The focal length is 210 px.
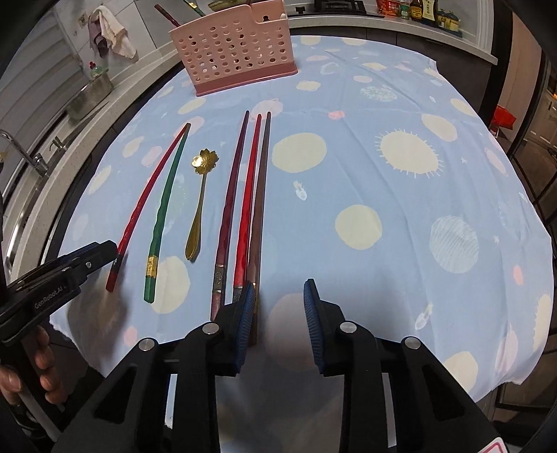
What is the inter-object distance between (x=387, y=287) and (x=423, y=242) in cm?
4.4

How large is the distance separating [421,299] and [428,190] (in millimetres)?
90

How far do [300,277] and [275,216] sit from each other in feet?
0.166

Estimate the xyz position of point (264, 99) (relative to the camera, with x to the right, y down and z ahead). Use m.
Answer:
(-0.021, -0.180, 0.249)

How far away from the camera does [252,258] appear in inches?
5.78

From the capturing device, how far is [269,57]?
0.844 feet

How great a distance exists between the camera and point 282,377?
0.350ft

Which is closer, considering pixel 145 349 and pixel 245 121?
pixel 145 349

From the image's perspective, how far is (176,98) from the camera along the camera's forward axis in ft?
1.089

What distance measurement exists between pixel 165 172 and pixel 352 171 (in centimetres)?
19.8

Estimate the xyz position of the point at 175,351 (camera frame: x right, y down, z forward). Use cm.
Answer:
(-4.1, 4.6, 6.9)

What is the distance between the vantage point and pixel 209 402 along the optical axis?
44 millimetres

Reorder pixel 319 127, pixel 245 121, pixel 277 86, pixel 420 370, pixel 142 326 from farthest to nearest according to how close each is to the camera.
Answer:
pixel 277 86
pixel 245 121
pixel 319 127
pixel 142 326
pixel 420 370

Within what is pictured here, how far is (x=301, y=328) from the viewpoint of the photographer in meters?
0.120

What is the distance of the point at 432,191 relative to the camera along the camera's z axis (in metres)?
0.144

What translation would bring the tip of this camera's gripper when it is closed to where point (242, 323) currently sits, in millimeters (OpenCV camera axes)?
(-17, 1, -43)

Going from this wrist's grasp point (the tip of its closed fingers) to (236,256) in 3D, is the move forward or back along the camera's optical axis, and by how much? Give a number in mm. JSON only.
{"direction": "forward", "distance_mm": 20}

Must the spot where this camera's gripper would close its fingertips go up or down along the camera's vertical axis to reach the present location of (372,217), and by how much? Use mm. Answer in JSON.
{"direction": "up", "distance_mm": 48}

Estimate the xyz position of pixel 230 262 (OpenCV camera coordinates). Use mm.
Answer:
(-35, 20, 149)

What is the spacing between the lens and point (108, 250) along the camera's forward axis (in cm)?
14.4

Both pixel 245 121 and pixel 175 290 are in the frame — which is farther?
pixel 245 121

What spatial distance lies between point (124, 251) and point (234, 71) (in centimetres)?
31.1

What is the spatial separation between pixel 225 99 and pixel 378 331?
340mm

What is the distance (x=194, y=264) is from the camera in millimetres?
153

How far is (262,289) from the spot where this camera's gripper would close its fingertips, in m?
0.014

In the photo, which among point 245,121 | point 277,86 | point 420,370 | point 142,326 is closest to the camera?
point 420,370

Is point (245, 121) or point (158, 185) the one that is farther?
point (245, 121)
